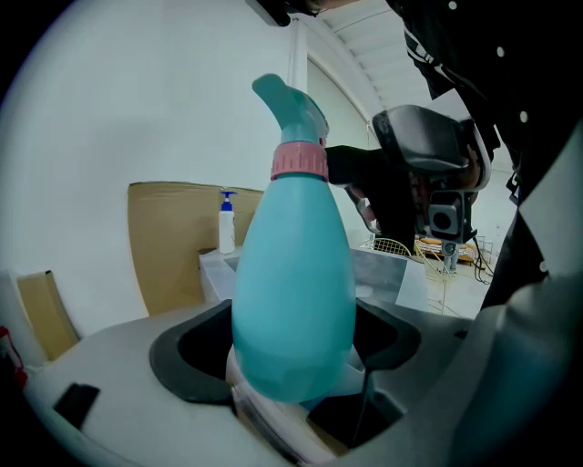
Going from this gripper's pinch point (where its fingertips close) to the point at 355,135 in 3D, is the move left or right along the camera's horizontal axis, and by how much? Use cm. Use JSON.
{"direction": "right", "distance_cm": 80.2}

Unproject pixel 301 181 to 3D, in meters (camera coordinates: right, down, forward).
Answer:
(0.005, -0.029, 0.079)

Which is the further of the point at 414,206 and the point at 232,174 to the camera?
the point at 232,174

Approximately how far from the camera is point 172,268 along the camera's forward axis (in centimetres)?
33.4

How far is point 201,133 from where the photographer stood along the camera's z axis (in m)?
0.356

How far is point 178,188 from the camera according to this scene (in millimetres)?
332

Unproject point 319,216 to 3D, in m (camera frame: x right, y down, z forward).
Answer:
(0.014, -0.008, 0.075)

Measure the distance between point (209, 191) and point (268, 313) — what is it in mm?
454

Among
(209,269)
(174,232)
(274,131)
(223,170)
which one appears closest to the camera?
(209,269)

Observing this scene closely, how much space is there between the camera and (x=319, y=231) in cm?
7.3

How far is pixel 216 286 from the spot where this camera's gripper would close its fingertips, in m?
0.154

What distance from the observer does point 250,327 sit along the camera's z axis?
66 mm

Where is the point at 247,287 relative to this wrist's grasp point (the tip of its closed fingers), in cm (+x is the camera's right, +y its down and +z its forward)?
(-3.3, -2.2, -3.9)

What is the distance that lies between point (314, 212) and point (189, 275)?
1.558ft

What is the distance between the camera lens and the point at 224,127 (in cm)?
40.4

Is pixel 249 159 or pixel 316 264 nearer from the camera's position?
pixel 316 264

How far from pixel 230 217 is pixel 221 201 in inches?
4.73

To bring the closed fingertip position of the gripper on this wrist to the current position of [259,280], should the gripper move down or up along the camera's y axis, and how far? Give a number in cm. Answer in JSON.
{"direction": "up", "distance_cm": 2.8}

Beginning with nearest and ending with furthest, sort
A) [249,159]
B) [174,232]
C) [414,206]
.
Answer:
[414,206], [174,232], [249,159]

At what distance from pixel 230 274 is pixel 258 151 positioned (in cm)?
49.7

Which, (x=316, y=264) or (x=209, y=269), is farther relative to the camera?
(x=209, y=269)

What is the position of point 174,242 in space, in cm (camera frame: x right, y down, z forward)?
(-35.5, 3.2, 33.6)

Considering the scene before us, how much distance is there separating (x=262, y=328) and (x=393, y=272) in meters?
0.471

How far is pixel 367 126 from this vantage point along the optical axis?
6.091 ft

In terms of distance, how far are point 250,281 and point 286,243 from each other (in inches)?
1.12

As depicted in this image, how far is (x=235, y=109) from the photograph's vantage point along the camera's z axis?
0.414 m

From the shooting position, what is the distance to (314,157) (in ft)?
0.268
